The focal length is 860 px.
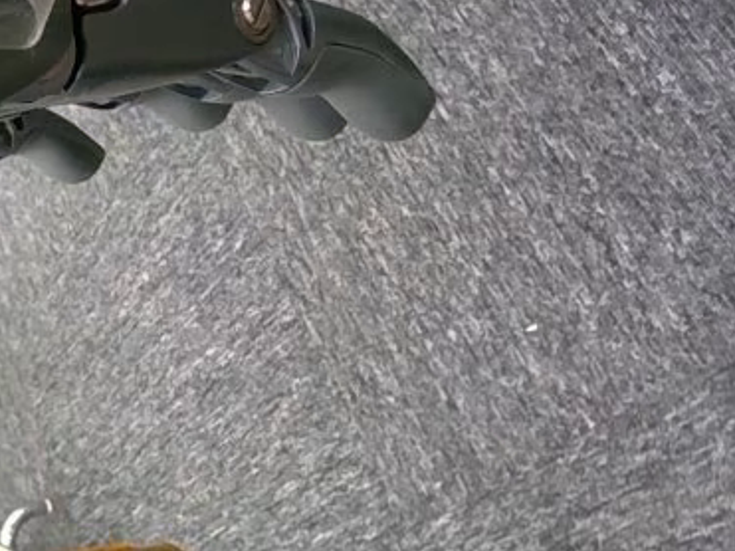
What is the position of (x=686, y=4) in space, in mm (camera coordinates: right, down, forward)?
(187, -162, 577)

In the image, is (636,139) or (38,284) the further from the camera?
(38,284)

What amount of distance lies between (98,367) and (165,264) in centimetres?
17.1

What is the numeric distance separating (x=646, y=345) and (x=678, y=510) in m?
0.105

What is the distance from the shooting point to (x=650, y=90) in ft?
1.930

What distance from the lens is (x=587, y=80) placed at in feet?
2.009

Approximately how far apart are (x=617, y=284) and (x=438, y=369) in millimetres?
148

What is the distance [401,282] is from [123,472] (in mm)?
428

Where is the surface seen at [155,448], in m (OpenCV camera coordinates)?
(-0.228, 0.187, 0.889)

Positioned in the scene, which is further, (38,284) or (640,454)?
(38,284)

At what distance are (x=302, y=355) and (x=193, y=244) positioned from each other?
0.180 m

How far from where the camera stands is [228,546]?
0.820m

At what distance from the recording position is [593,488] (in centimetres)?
60.8

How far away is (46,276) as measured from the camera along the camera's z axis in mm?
1019

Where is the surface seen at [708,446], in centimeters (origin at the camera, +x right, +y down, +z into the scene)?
(20.4, 10.7, 56.5)

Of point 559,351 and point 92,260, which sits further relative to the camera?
point 92,260

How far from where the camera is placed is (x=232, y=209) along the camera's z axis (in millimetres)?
818

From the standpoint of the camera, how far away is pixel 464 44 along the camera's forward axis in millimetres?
668

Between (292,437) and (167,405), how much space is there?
0.178m

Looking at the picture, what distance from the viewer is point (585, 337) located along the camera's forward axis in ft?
2.006

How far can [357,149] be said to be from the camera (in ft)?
2.392
